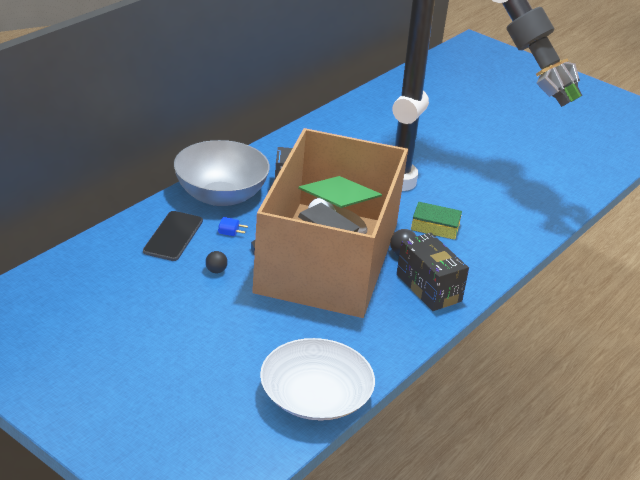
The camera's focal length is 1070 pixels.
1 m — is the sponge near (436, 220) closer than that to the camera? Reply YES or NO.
NO

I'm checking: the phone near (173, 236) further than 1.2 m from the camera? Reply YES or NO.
YES

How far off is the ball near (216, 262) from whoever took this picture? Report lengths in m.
1.88

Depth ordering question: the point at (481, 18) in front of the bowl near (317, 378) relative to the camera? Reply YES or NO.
NO

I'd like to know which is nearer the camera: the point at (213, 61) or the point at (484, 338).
point at (213, 61)

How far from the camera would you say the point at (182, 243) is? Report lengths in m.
1.95

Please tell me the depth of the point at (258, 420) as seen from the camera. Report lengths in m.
1.62

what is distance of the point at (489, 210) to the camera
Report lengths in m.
2.14

